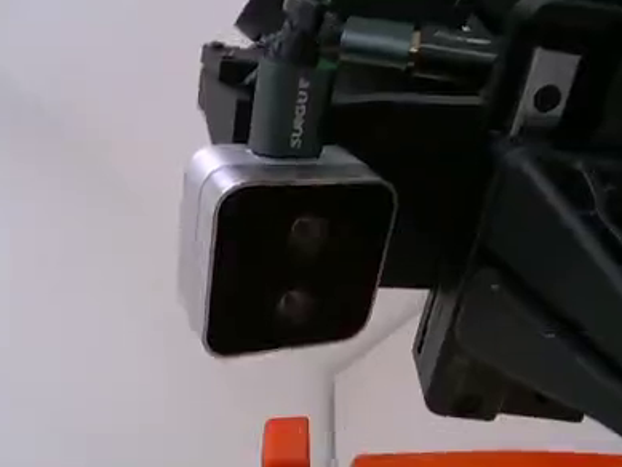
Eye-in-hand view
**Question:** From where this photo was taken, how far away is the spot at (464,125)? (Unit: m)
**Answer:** That's 0.152 meters.

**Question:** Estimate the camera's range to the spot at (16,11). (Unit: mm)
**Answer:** Maybe 885 millimeters.

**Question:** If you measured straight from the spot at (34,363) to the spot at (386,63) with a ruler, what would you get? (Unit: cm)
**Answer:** 52.2 centimeters

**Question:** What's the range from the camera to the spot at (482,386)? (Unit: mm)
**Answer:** Around 155 millimeters.

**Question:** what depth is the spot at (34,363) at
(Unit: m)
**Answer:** That's 0.585 meters.

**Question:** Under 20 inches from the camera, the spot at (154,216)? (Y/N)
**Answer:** N

